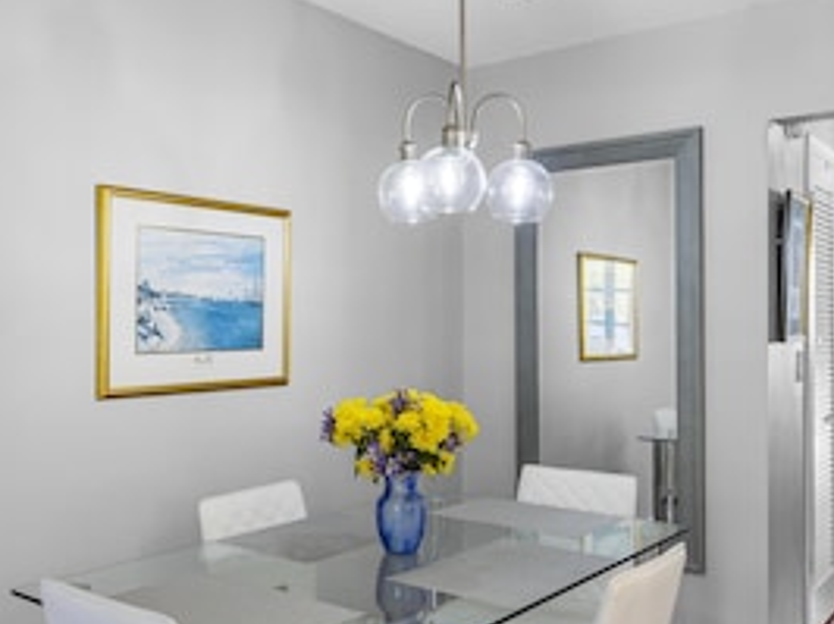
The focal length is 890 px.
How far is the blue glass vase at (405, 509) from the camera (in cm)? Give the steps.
Opposite edges: (402, 472), (402, 557)
True span ≈ 22.7 cm
Span in pixels = 557 − 472 = 85 px
Distance from the camera = focal length × true span / span in pixels = 890 × 22.7 / 85 = 237.7 cm
